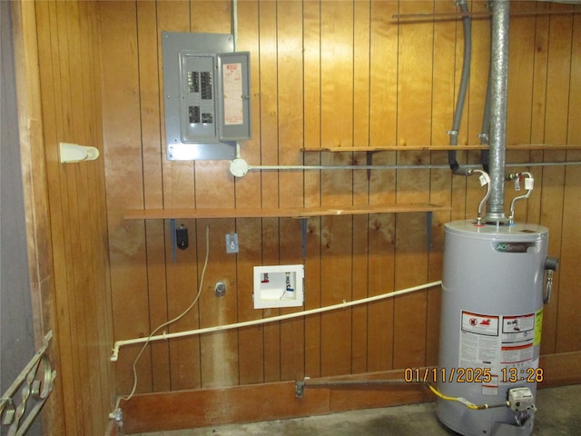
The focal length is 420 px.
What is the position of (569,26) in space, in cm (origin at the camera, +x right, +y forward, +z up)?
(148, 220, 101)

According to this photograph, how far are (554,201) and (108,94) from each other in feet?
7.79

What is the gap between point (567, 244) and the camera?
7.67 feet

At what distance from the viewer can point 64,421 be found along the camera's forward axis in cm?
128

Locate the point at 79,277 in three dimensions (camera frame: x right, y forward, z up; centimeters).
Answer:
(-77, 151, -22)

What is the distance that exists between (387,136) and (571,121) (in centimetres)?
105

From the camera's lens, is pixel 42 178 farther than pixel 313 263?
No

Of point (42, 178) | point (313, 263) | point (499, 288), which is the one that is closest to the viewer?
point (42, 178)

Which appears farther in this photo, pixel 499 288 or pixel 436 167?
pixel 436 167

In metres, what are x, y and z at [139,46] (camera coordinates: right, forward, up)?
(-0.69, 1.91, 0.78)

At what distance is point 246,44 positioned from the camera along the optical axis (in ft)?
6.49

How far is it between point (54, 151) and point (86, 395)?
0.90 metres

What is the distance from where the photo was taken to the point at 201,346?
6.92 feet

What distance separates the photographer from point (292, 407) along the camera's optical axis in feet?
7.16

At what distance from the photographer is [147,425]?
207 centimetres

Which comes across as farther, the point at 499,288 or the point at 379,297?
the point at 379,297

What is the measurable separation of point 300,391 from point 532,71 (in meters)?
2.07

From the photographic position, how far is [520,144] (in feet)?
7.03

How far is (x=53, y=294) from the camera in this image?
121 cm

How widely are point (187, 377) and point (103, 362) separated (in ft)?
1.50

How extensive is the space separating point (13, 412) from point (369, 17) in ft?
6.79

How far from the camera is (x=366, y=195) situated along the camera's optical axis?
7.06ft

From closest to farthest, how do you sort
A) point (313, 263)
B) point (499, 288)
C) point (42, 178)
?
point (42, 178), point (499, 288), point (313, 263)
